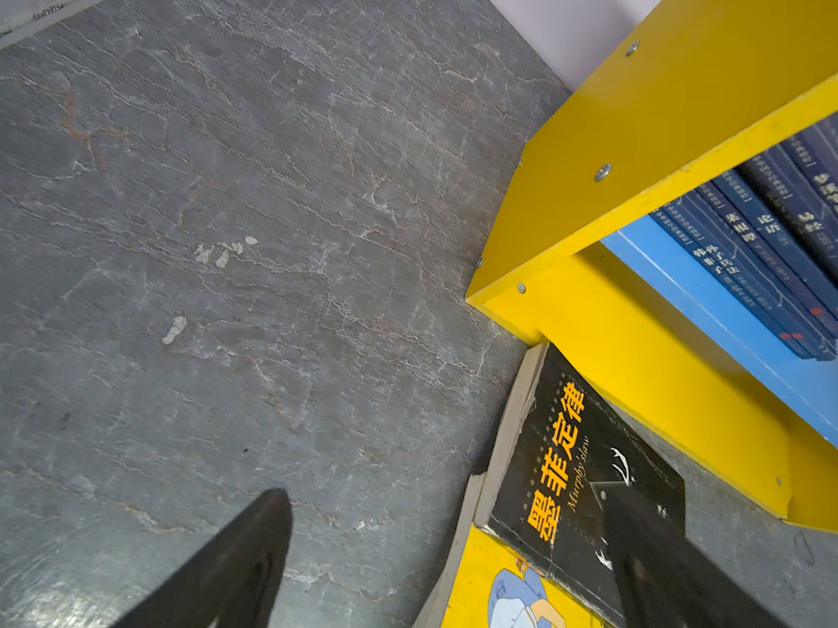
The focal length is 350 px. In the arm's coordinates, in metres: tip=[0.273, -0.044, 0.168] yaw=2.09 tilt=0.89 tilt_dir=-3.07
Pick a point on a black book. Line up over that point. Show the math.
Black book: at (585, 462)
Going straight down, the gripper lands at: (320, 465)
Gap right in the picture ≈ 0.204 m
Gap up in the picture ≈ -0.004 m
Picture right, in the arm's axes = (cos(yaw), sin(yaw)) = (cos(2.09), sin(2.09)) = (-0.496, 0.868)
Picture up, in the arm's axes = (-sin(yaw), cos(yaw)) = (-0.868, -0.496)
Move = gap right · picture right + gap up · picture up = 0.204 · (-0.496, 0.868) + (-0.004) · (-0.868, -0.496) = (-0.098, 0.179) m
Goal = tip + move = (0.273, -0.044) + (-0.098, 0.179) = (0.175, 0.135) m
Length of the move = √((-0.098)² + 0.179²) = 0.204 m
Lined up already (within 0.02 m)? 0.204 ≥ 0.02, so no
